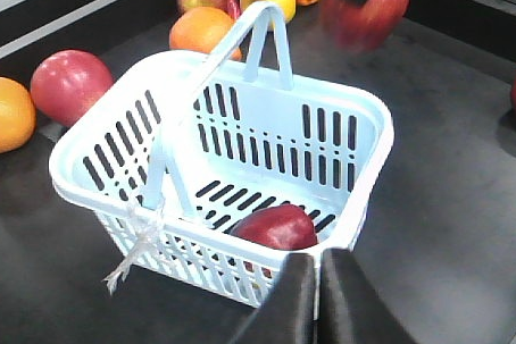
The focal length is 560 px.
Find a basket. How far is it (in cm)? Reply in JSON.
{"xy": [199, 140], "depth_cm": 64.6}
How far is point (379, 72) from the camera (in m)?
0.780
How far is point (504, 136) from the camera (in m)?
0.679
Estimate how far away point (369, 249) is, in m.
0.583
